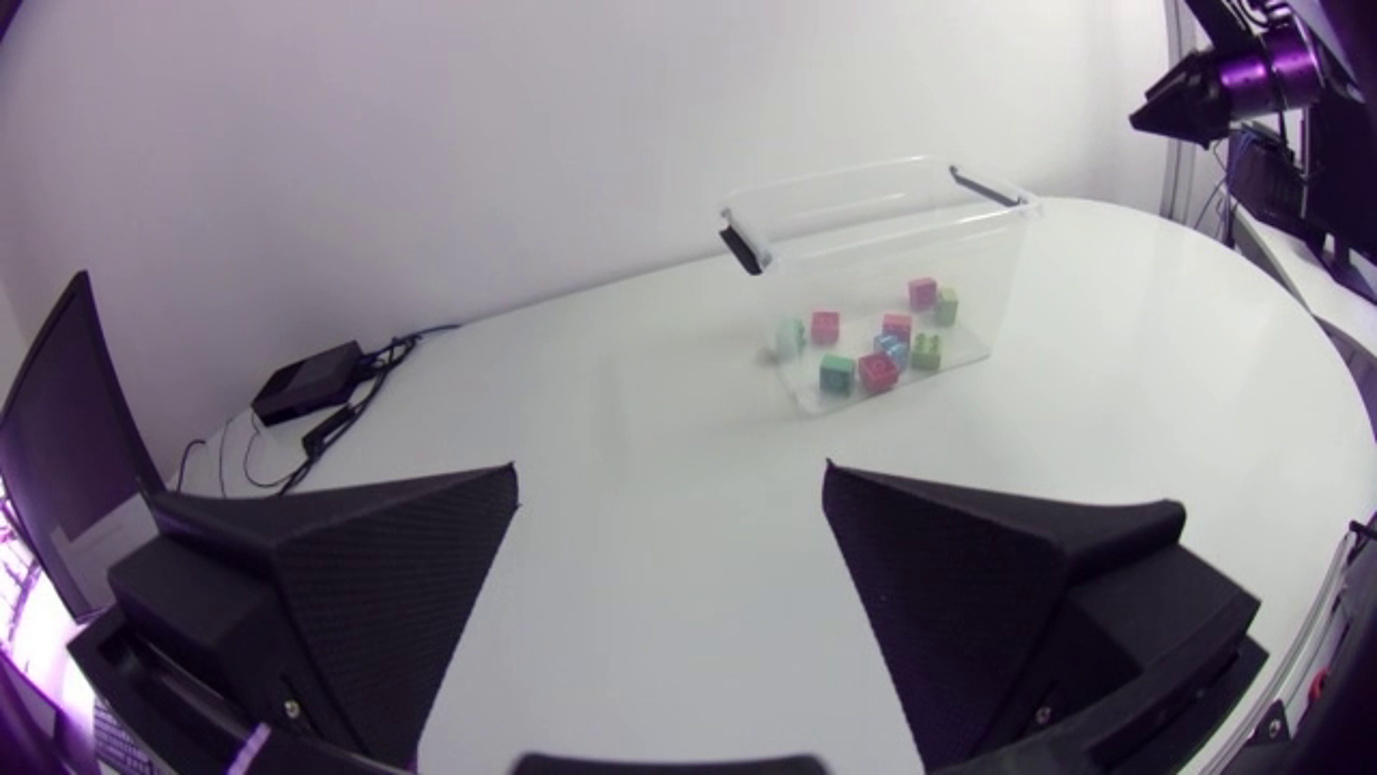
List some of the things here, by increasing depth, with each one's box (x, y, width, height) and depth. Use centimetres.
- clear plastic bin: [721, 157, 320, 256], 35.4 cm
- red cube: [908, 278, 30, 34], 37.3 cm
- red cube: [811, 312, 28, 32], 37.8 cm
- green cube: [936, 286, 21, 39], 38.0 cm
- green cube: [777, 316, 30, 46], 38.5 cm
- red cube: [882, 314, 30, 28], 39.1 cm
- blue cube: [874, 334, 36, 36], 40.6 cm
- green cube: [820, 353, 36, 43], 41.5 cm
- green cube: [910, 334, 32, 36], 41.9 cm
- red cube: [858, 353, 41, 41], 42.5 cm
- black power adapter: [252, 342, 118, 84], 65.7 cm

